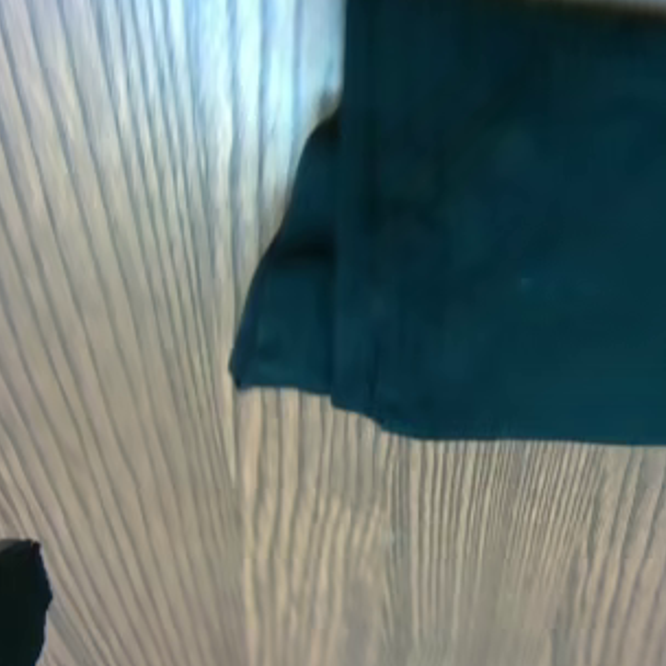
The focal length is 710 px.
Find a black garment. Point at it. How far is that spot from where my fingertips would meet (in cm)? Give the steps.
Where the fingertips would meet: pixel (373, 580), depth ≈ 9.5 cm
Black garment: pixel (627, 202), depth ≈ 20.8 cm
Ahead = object depth - fingertip depth = 20.8 - 9.5 = 11.3 cm
Right of the fingertips ≈ 7.4 cm
Down from the fingertips ≈ -6.9 cm
Straight-line distance = √(ahead² + right² + down²) = √(11.3² + 7.4² + (-6.9)²) = 15.2 cm
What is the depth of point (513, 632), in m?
0.378
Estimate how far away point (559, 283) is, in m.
0.217
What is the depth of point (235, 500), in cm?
33.5
